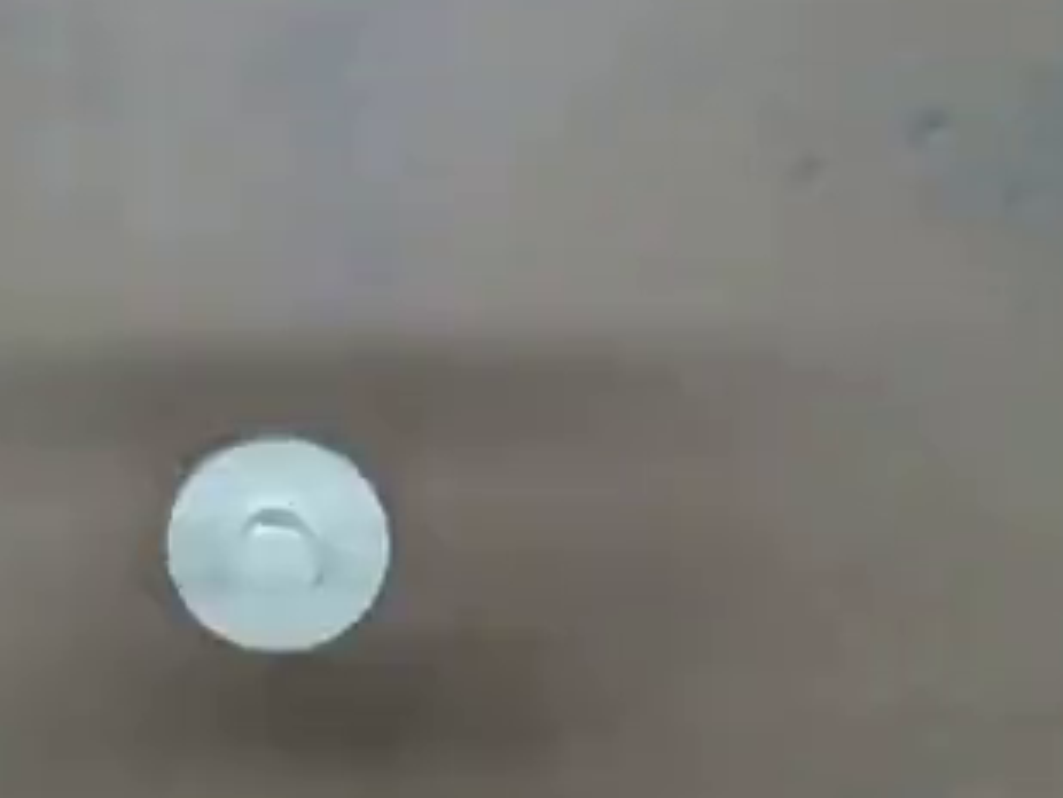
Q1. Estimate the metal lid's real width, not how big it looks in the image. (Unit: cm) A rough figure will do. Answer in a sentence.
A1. I'd say 6 cm.

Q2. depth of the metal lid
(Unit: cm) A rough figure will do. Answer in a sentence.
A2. It's roughly 36 cm from the lens.

